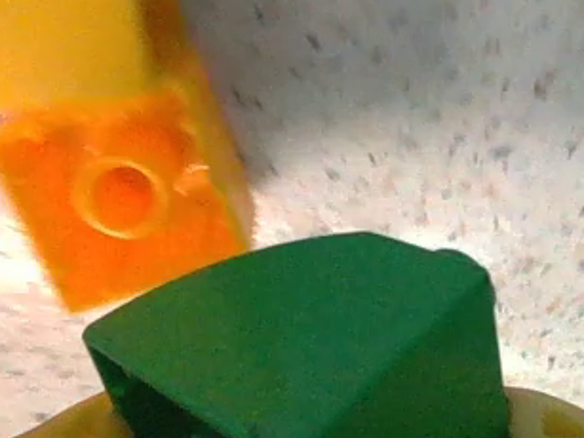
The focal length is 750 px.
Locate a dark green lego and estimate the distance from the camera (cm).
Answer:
(318, 421), 6.9 cm

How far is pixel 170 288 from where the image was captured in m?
0.093

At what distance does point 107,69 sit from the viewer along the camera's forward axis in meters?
0.094

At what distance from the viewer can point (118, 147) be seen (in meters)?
0.111

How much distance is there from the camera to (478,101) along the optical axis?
0.128 metres

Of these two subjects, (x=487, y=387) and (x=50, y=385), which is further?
(x=50, y=385)

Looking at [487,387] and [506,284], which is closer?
[487,387]

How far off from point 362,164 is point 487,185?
0.023 metres

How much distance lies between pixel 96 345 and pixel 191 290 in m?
0.013

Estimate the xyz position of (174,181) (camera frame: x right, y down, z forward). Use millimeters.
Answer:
(-18, -6, 113)

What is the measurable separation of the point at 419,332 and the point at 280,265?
0.023 m

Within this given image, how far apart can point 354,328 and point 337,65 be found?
60 millimetres

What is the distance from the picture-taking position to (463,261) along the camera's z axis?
8.4 cm

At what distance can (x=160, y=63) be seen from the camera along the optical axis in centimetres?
9.8

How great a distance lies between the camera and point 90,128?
110 millimetres

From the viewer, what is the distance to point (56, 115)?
109 mm

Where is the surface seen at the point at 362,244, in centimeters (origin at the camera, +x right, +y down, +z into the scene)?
(0.9, 0.3, 9.2)
